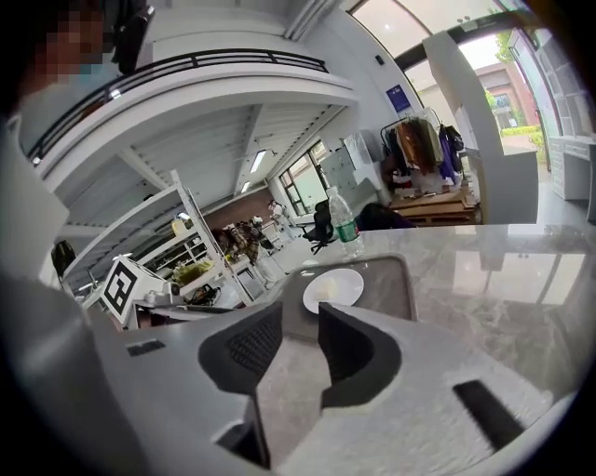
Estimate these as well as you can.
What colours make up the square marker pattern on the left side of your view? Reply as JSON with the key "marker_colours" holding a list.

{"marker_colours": ["black", "white"]}

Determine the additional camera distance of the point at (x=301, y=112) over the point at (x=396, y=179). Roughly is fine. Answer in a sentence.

The front-to-back separation from the point at (x=396, y=179) back to the point at (x=301, y=112) is 0.4 m.

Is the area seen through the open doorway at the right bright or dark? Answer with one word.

Bright

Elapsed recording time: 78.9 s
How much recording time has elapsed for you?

The elapsed recording time is 78.9 s.

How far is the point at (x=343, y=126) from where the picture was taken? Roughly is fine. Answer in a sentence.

Along the camera's viewing axis, the point at (x=343, y=126) is 2.7 m out.

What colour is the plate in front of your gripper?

The plate is white.

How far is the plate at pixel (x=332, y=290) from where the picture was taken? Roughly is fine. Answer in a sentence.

The distance between the camera and the plate at pixel (x=332, y=290) comes out to 0.3 m.

